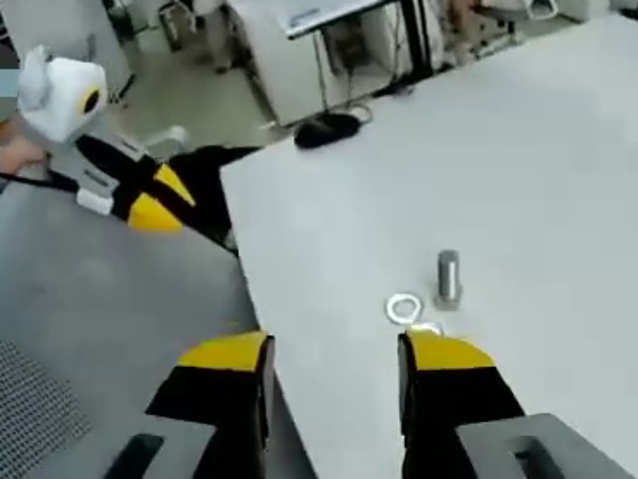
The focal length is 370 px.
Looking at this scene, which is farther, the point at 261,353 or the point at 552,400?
the point at 552,400

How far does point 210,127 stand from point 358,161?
2510 millimetres

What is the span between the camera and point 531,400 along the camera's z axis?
25.0 centimetres

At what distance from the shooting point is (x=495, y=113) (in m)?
0.524

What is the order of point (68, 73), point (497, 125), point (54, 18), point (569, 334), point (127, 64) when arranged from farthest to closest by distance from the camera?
point (127, 64) → point (54, 18) → point (497, 125) → point (569, 334) → point (68, 73)

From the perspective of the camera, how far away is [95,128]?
0.285m

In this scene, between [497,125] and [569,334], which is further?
[497,125]

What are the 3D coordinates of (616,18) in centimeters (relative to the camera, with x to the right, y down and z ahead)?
(92.0, -61.7, 68.4)

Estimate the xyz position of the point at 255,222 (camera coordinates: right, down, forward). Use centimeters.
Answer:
(-8.8, -2.3, 50.3)

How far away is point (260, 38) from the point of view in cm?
202.0

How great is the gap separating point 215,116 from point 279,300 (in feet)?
9.209

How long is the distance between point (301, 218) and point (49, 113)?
1.083 feet

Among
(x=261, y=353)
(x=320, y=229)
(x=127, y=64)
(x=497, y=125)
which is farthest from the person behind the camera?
(x=127, y=64)

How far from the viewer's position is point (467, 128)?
0.515 metres

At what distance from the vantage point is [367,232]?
0.436 meters

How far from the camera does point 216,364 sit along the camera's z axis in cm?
9.1

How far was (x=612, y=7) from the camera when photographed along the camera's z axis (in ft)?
7.632

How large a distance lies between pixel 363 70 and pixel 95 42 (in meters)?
3.389

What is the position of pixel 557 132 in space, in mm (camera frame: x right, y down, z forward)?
(360, -146, 451)

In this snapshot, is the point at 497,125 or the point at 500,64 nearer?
the point at 497,125

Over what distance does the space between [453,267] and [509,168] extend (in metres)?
0.226

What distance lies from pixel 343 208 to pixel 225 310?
0.197 metres

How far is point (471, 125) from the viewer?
520 mm
